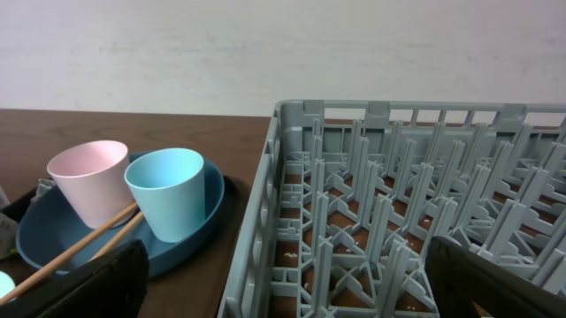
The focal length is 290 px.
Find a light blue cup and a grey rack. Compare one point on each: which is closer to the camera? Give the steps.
Light blue cup: pixel (164, 176), depth ≈ 31.6 cm
Grey rack: pixel (323, 217), depth ≈ 25.4 cm
Depths: 25.4 < 31.6
Closer to the camera: grey rack
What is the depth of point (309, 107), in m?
0.321
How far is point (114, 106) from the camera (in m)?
0.649
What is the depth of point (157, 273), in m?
0.265
